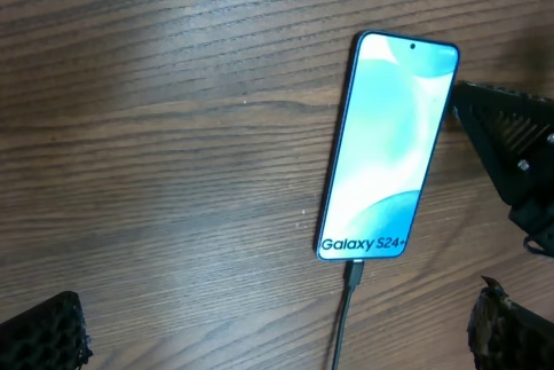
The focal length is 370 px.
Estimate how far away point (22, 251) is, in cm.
21.6
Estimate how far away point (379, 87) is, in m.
0.234
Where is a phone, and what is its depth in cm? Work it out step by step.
Location: (398, 84)
Edges: (365, 258), (409, 37)
Span in pixels = √((409 − 365)² + (258 − 37)²) = 225 px
Physical span ≈ 15.6 cm
Depth = focal length × physical span / span in pixels = 370 × 15.6 / 225 = 25.7 cm
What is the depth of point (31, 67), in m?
0.185
